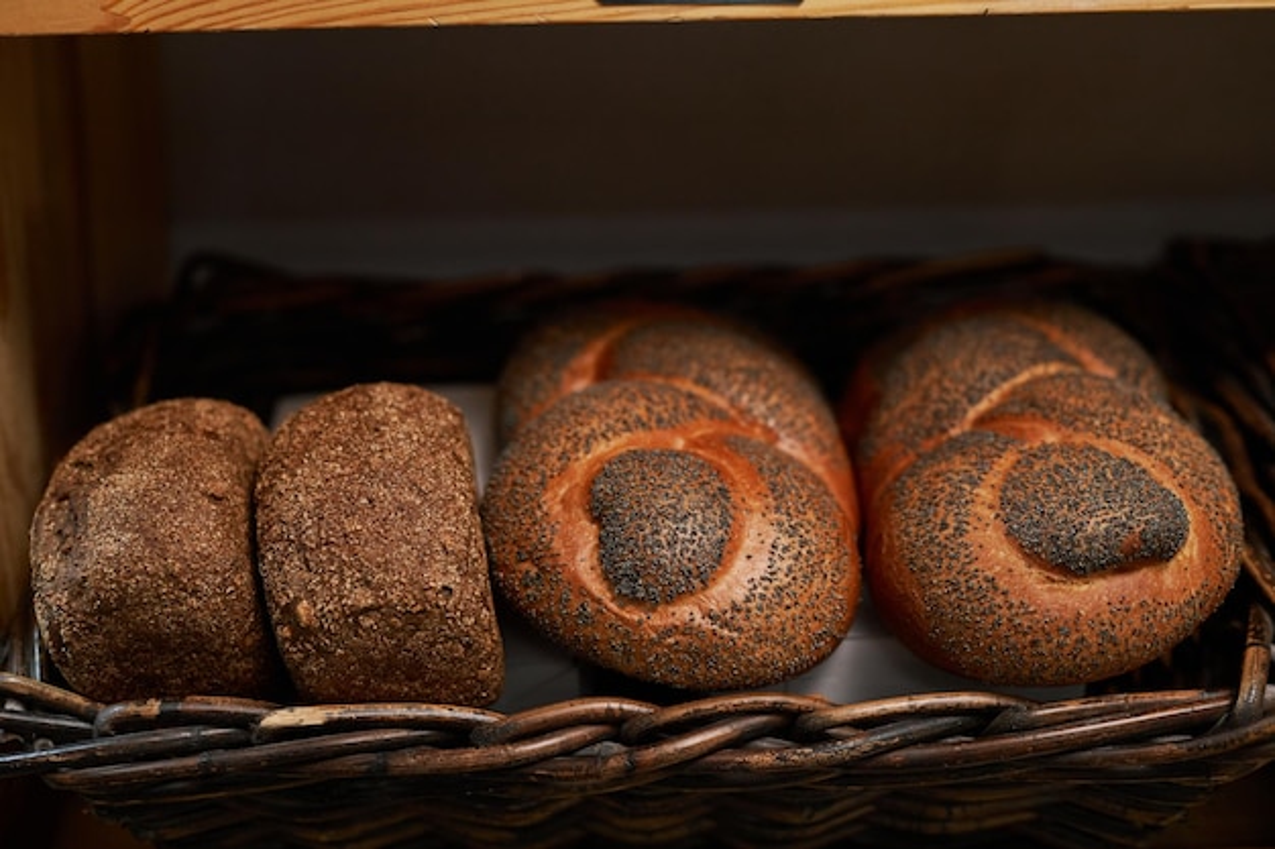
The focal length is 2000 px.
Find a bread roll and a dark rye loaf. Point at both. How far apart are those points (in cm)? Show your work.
Bread roll: at (1035, 499), depth ~ 70.4 cm
Dark rye loaf: at (379, 550), depth ~ 65.8 cm
Offset in the image plane ~ 22.6 cm
Depth offset = 70.4 - 65.8 = 4.6 cm
Straight-line distance = sqrt(offset in the image plane**2 + depth offset**2) = sqrt(22.6**2 + 4.6**2) = 23.1 cm
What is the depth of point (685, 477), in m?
0.704
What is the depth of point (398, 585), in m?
0.654
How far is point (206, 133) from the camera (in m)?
0.911
